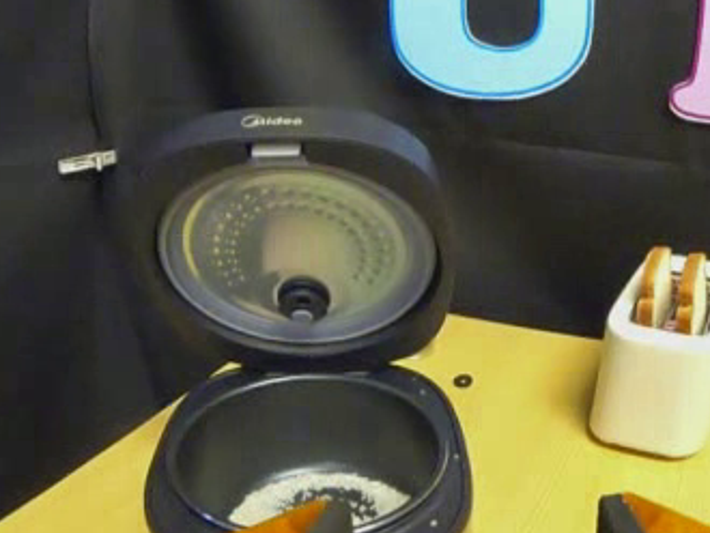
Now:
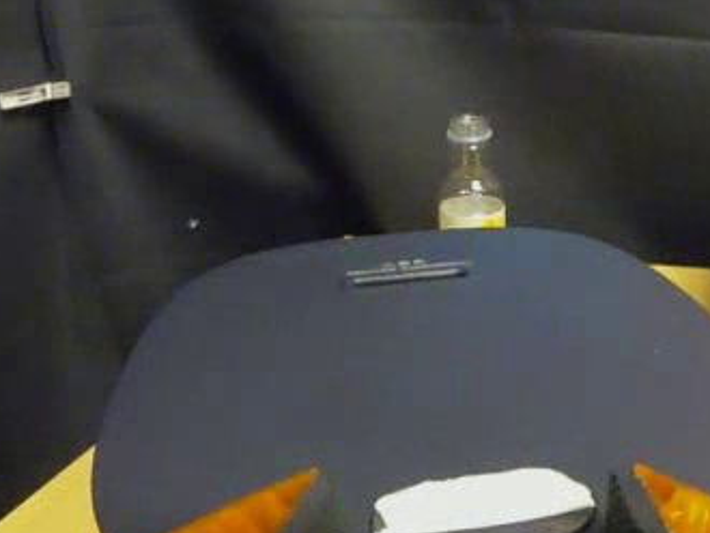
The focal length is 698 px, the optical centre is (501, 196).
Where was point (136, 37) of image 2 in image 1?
[169, 115]
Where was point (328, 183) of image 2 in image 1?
hidden
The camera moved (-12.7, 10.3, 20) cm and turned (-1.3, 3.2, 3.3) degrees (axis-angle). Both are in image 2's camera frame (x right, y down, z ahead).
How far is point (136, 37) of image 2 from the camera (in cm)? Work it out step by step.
Match in image 1: (169, 115)
Lens distortion: too large to triangulate
Depth ≈ 78.9 cm
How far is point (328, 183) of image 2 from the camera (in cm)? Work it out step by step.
Match in image 1: hidden, so can't triangulate
Depth ≈ 83.9 cm
